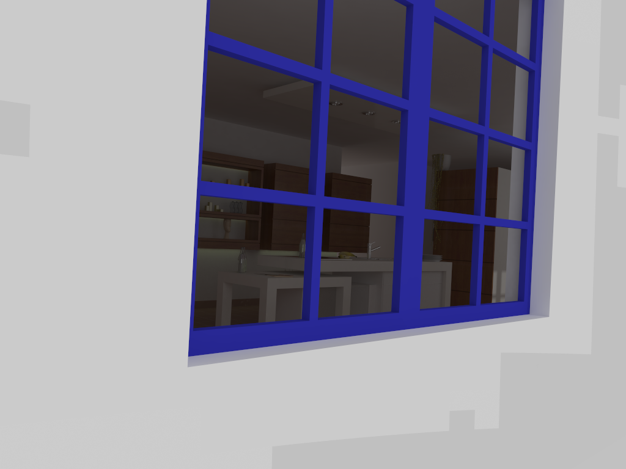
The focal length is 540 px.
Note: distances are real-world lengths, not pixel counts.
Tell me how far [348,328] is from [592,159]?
1.67m

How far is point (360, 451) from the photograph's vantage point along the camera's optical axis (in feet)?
4.87

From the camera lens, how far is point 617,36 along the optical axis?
106 inches

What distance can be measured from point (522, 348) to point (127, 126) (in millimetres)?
1726

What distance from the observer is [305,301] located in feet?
4.81

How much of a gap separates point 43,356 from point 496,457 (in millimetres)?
1675

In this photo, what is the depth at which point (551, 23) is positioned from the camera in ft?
7.59

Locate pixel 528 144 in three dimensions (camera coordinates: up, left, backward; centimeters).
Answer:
(38, -90, -228)

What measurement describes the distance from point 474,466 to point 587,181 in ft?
4.63

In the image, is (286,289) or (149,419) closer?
(149,419)

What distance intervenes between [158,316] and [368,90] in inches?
35.8

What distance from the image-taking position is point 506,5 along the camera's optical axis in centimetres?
337

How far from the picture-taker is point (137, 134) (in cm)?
103

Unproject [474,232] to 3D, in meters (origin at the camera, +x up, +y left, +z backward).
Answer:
(0.01, -0.61, -2.05)

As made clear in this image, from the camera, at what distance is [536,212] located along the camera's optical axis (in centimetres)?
233

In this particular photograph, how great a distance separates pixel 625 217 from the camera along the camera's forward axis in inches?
113

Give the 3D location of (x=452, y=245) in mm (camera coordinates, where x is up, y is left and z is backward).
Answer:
(-150, -1855, -7197)

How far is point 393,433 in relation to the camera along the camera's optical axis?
5.18ft

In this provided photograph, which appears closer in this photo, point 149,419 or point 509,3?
point 149,419

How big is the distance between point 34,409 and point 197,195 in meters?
0.53

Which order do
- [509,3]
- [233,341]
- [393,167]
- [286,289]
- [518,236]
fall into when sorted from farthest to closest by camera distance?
[393,167] > [286,289] > [509,3] > [518,236] > [233,341]

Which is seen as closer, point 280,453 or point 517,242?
point 280,453

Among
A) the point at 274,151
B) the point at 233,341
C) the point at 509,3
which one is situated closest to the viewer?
the point at 233,341
